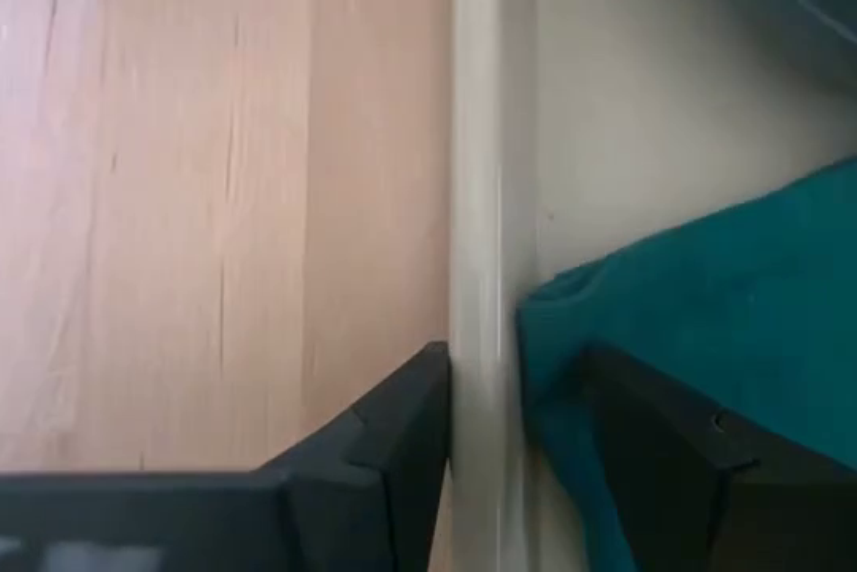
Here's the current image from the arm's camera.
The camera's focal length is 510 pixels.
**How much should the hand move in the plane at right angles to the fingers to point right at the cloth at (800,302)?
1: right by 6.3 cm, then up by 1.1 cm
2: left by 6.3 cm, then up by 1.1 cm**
1

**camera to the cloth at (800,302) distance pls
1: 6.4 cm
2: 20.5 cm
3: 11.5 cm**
3

